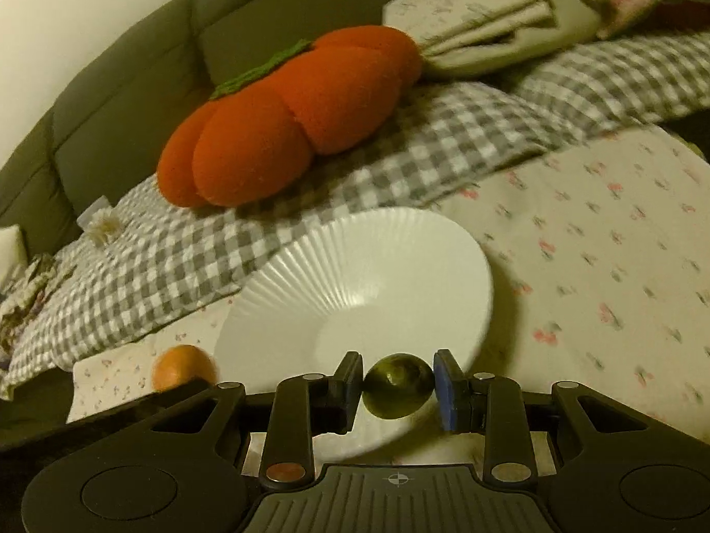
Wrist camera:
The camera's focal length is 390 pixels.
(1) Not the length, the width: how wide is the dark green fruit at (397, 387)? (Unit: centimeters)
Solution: Around 2.6 centimeters, I'd say.
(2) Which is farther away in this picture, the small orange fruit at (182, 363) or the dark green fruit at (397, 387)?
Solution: The farther one is the small orange fruit.
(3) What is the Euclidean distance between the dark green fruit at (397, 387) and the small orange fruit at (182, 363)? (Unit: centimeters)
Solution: approx 12.6 centimeters
